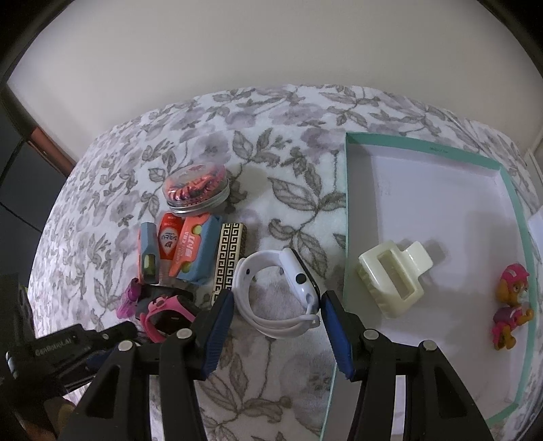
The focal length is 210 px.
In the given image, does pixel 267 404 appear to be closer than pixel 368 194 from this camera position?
Yes

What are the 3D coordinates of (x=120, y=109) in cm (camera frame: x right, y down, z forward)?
(-47.5, -39.9, 41.1)

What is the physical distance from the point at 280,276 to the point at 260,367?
0.078 m

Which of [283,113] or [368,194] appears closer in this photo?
[368,194]

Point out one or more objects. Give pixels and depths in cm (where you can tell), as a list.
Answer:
- pink watch [166, 315]: 14.8 cm
- round tin [197, 192]: 17.6 cm
- white smartwatch [282, 292]: 16.6 cm
- plain pale wall [272, 51]
- teal-rimmed tray [424, 144]: 16.3 cm
- patterned bar [229, 258]: 17.2 cm

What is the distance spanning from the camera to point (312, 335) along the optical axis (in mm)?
148

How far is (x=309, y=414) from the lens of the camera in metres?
0.121

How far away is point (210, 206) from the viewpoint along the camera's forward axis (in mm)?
187

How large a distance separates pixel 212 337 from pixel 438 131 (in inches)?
13.49

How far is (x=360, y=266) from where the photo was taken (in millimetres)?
137

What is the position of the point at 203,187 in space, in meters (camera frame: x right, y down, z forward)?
(-0.065, -0.047, 0.176)

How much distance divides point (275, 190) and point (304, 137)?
0.079 metres

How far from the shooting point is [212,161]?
0.801ft

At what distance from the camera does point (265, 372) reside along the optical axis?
0.142 meters

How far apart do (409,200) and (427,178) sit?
0.139 feet

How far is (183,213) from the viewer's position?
18.5 cm

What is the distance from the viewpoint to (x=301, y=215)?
19.0cm

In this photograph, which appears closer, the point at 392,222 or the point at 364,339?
the point at 364,339
